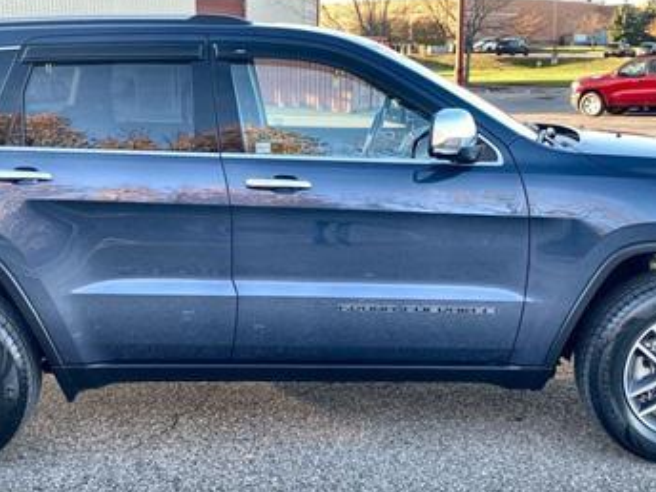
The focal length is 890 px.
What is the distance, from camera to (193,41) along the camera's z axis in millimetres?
3707

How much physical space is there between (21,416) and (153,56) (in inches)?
63.5

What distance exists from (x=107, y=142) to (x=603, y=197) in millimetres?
2036

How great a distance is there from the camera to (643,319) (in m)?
3.68

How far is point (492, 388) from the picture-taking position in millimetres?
4693

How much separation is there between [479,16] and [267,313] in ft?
145

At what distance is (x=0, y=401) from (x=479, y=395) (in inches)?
92.3

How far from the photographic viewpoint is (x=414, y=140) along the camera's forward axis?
3.72 meters

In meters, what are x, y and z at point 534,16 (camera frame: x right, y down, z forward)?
(17.81, -19.82, 77.10)

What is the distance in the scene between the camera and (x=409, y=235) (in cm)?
360

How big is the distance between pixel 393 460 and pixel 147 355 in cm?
114

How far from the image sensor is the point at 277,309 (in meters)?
3.63

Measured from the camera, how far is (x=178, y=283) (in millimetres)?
3609

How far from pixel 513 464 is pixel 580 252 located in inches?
37.1

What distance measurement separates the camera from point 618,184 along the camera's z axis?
3646 millimetres

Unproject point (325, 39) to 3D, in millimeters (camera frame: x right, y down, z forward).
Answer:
(-13, -886, 3802)

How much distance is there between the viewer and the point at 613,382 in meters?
3.72

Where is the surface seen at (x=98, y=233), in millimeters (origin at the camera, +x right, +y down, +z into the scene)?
(-931, -50, 3562)
